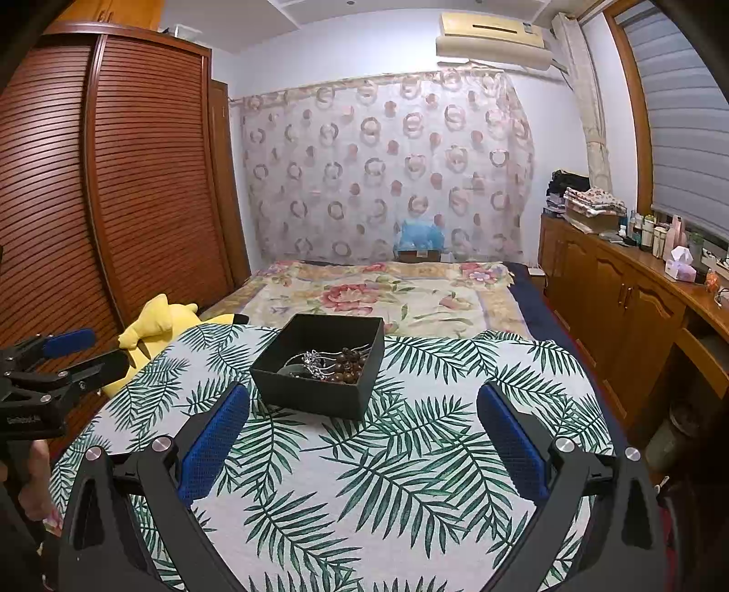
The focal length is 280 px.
[request] From the camera's viewpoint, is the leaf-print cloth near (x=410, y=455) closer in than the black box near (x=315, y=394)?
(A) Yes (B) No
[reply] (A) Yes
[request] From the camera's viewpoint, is the surface at (x=267, y=103) closer in than the surface at (x=181, y=189)?
(A) Yes (B) No
[reply] (B) No
[request] From the camera's viewpoint, is the surface at (x=506, y=239) closer in than the surface at (x=590, y=363)?
(A) No (B) Yes
[reply] (A) No
[request] From the camera's viewpoint, is the surface at (x=305, y=264) closer in than the surface at (x=287, y=140)?
(A) Yes (B) No
[reply] (A) Yes
[request] Distance of the surface at (x=416, y=274) from the lens?
(A) 84 cm (B) 139 cm
[reply] (B) 139 cm
[request] Find the distance between the leaf-print cloth near (x=410, y=455) and the black box near (x=315, y=394).
(A) 11 cm (B) 7 cm (C) 19 cm (D) 4 cm
[reply] (A) 11 cm
[request] How far would I have to move to get from the surface at (x=267, y=103) to the surface at (x=416, y=274) in a straight line?
(A) 189 cm (B) 359 cm
[reply] (A) 189 cm
